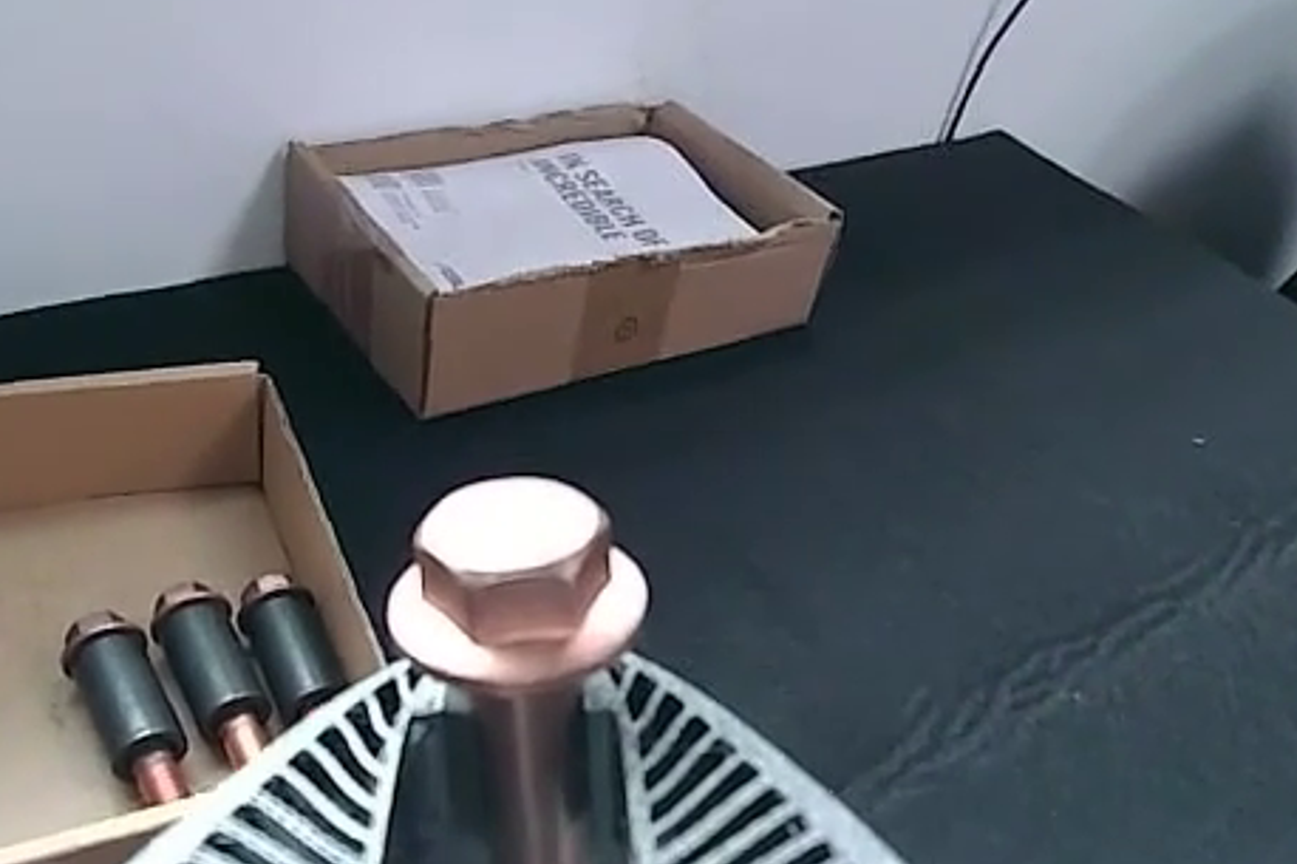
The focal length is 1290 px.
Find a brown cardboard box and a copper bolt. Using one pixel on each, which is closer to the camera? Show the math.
Brown cardboard box: at (457, 349), depth ≈ 43.4 cm
Copper bolt: at (519, 601), depth ≈ 10.8 cm
Depths: 10.8 < 43.4
Closer to the camera: copper bolt
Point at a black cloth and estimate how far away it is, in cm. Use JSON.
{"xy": [1142, 596], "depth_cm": 45.4}
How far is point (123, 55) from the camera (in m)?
0.41
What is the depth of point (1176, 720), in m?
0.41
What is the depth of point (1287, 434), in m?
0.57
